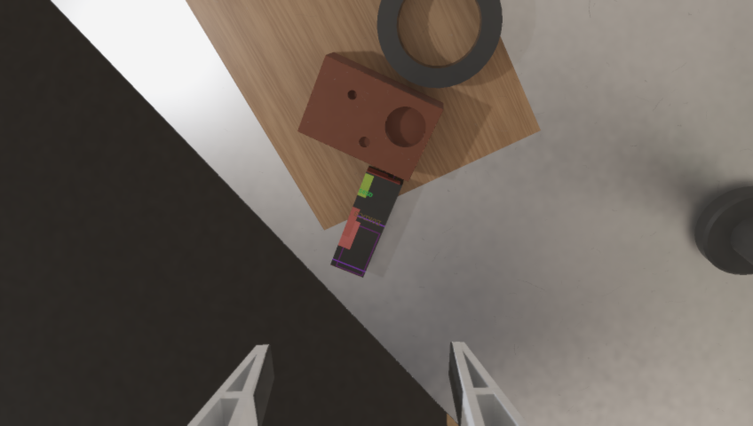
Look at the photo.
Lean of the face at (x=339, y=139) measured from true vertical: 90 deg
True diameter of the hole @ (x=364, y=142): 0.011 m
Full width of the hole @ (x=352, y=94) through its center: 0.009 m
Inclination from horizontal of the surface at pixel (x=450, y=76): 0 deg
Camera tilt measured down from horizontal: 67 deg
